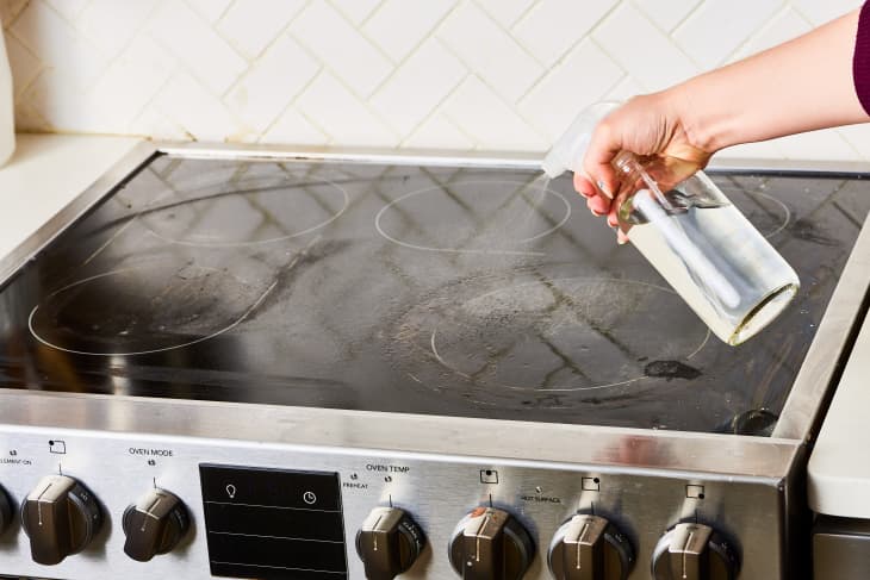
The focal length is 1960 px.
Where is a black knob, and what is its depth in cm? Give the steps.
Pixel: (60, 518)
Opposite edges: (44, 563), (72, 478)
Apparent size = √((72 - 44)² + (563 - 478)²) = 89 px
Real size ≈ 6.7 cm
Distance = focal length · real size / apparent size = 1960 · 6.7 / 89 = 147.6 cm
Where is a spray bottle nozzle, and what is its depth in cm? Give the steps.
Pixel: (575, 141)
Opposite edges: (548, 176), (606, 103)
Apparent size = √((606 - 548)² + (176 - 103)²) = 93 px
Real size ≈ 7.5 cm
Distance = focal length · real size / apparent size = 1960 · 7.5 / 93 = 158.1 cm
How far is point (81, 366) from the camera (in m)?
1.578
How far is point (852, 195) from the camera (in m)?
1.822
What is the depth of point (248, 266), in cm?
176.5
